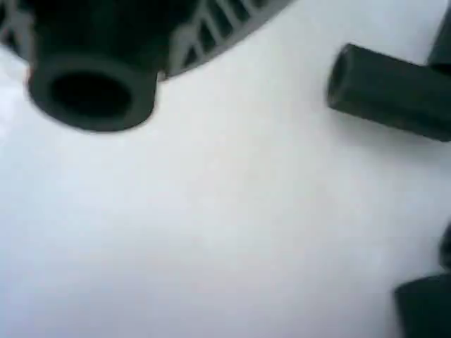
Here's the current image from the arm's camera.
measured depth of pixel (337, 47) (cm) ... 17
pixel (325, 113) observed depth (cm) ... 19
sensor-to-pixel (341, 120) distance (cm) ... 19
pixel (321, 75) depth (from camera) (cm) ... 18
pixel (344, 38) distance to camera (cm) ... 17
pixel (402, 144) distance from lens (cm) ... 19
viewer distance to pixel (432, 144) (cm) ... 19
